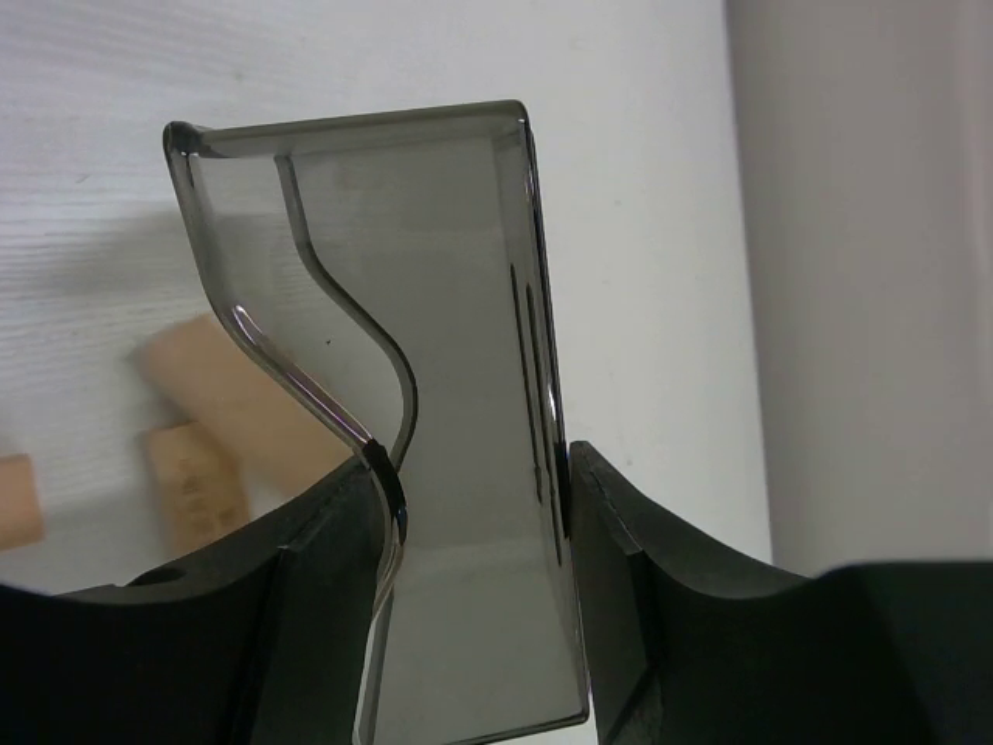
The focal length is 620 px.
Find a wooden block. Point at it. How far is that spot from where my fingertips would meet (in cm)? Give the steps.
Where the fingertips would meet: at (478, 456), depth ≈ 14.9 cm
Wooden block: at (22, 523), depth ≈ 18.0 cm
Forward = object depth − fingertip depth = 18.0 − 14.9 = 3.1 cm
Right of the fingertips ≈ -13.7 cm
Down from the fingertips ≈ 2.4 cm
Straight-line distance = √(forward² + right² + down²) = √(3.1² + (-13.7)² + 2.4²) = 14.2 cm
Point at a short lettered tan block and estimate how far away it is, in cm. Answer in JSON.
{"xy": [205, 503], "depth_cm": 21.0}
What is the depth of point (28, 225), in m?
0.181
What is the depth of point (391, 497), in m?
0.137
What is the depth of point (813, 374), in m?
0.510
